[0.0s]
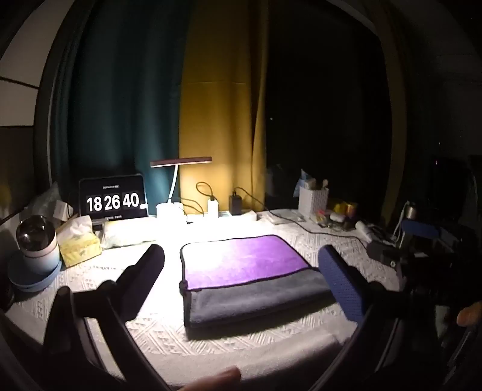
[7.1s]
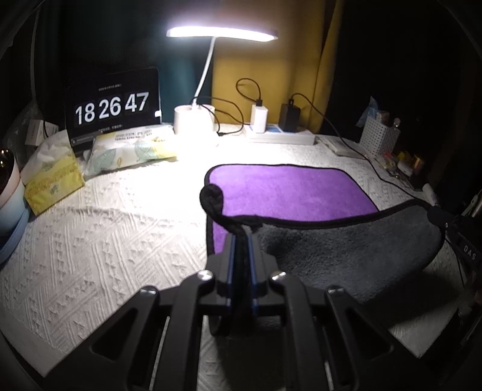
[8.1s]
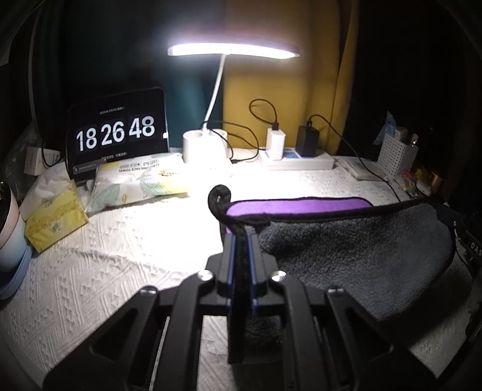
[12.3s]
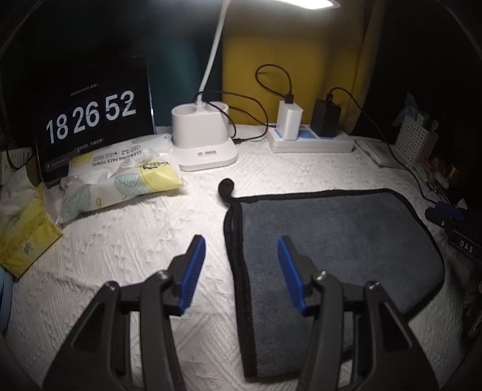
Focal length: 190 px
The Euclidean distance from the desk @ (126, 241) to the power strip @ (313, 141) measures 33 cm.
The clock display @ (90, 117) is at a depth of 21 cm.
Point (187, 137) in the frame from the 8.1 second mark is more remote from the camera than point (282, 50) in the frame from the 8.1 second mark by 20 cm.
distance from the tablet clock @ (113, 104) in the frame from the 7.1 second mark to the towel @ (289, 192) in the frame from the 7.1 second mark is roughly 42 cm
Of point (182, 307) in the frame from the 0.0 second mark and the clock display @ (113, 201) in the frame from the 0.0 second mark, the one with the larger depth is the clock display @ (113, 201) in the frame from the 0.0 second mark.
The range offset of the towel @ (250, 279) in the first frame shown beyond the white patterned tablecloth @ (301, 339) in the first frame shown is 15 cm.
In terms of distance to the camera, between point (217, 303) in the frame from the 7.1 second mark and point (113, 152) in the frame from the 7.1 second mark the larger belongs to point (113, 152) in the frame from the 7.1 second mark.
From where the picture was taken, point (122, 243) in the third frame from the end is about 18 cm away.
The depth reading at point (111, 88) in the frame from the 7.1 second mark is 30 cm.
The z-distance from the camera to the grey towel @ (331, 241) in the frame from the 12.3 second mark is 18 cm.
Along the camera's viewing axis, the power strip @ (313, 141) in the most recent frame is 31 cm out.
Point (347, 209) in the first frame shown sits 65 cm from the camera.
